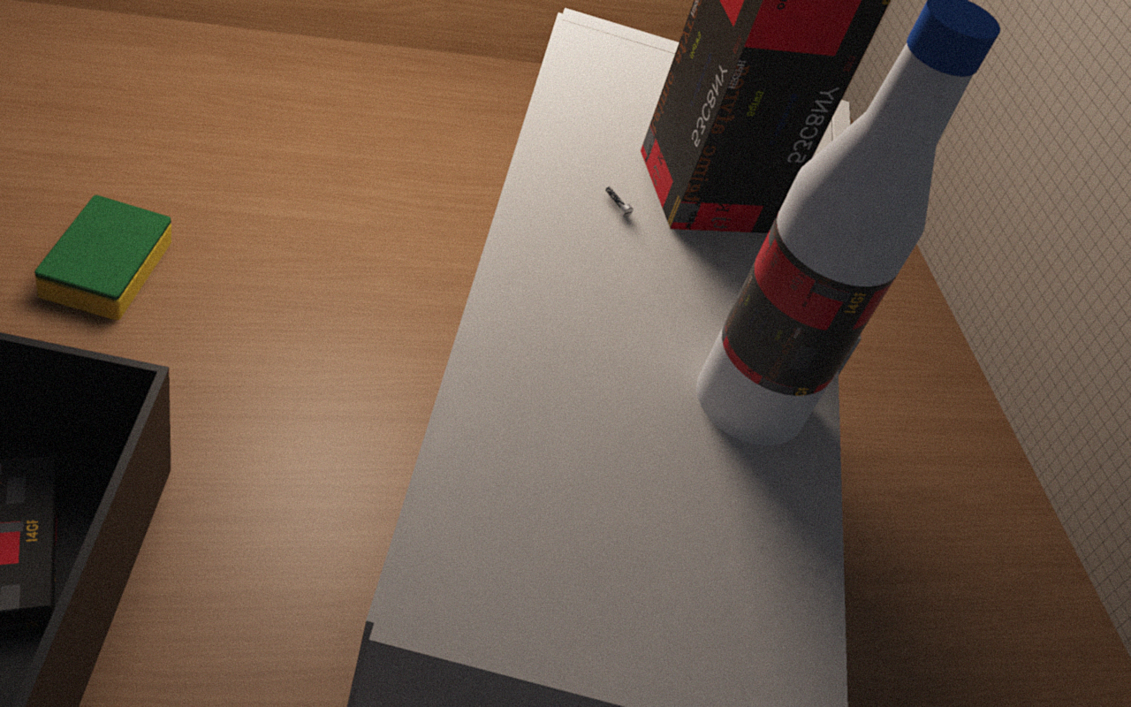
Taking 92 cm as the threshold, is the bolt at (x=623, y=207) beyond it from the camera? Write 1 for yes and 0 for no.
=> 0
How far from the camera would you say the surface at (x=987, y=260) is? Tell me briefly.
=> 117.7 cm from the camera.
closer one? the bottle at (x=841, y=237) / the sponge at (x=103, y=257)
Answer in a sentence.
=> The bottle is closer to the camera.
distance from camera to the surface at (x=278, y=536)? Tell me briefly.
=> About 85.0 cm.
